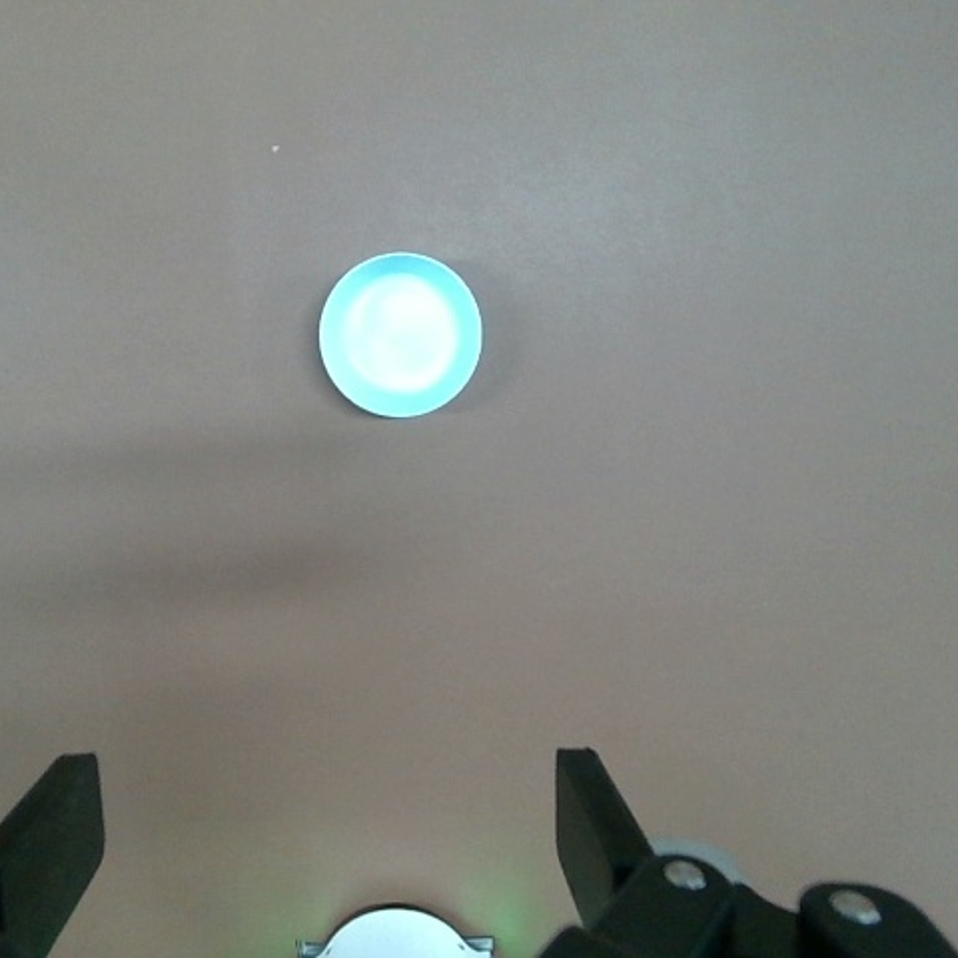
Could you tell me whether the blue bowl seen at (400, 334) would fit into a gap 6 cm wide? no
What distance is the blue bowl seen at (400, 334) from the camera at in cm? Digits only. 60.5
